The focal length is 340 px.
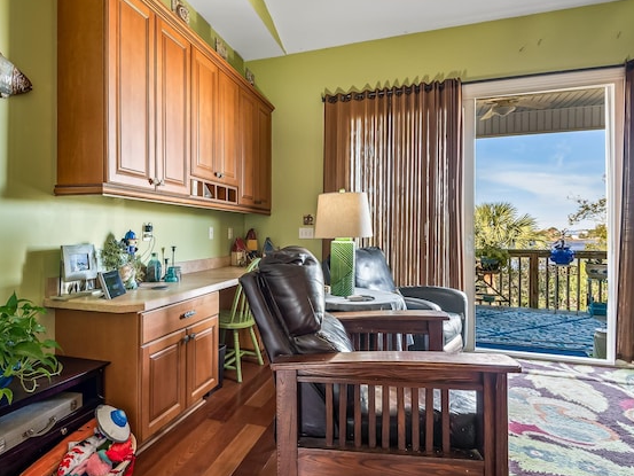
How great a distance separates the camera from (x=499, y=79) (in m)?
3.05

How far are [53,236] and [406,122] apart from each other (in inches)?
111

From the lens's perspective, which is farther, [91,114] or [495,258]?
[495,258]

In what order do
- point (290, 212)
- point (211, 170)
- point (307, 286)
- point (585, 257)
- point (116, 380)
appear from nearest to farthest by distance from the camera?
point (307, 286) < point (116, 380) < point (211, 170) < point (290, 212) < point (585, 257)

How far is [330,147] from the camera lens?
136 inches

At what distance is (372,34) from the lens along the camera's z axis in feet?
10.9

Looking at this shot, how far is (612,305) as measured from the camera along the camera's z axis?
2.84 m

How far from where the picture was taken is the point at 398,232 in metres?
3.23

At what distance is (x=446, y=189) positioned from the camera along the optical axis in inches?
122

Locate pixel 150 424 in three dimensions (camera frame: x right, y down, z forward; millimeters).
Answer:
(-844, 953, 1769)

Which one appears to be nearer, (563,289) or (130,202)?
(130,202)

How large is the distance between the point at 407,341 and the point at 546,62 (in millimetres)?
2738

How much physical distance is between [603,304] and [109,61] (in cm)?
587

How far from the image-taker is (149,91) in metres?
2.04

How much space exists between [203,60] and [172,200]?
1.10 metres

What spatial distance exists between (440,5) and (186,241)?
297cm

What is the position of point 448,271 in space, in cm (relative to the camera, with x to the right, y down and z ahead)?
(120, 30, 308)

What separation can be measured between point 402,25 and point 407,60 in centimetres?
29

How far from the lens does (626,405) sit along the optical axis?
7.15 ft

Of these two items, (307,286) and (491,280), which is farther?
(491,280)

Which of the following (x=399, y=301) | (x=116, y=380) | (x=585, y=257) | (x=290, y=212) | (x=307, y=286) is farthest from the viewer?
(x=585, y=257)

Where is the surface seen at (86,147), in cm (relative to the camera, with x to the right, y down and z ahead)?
(-117, -46, 178)

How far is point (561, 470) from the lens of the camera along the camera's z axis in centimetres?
156
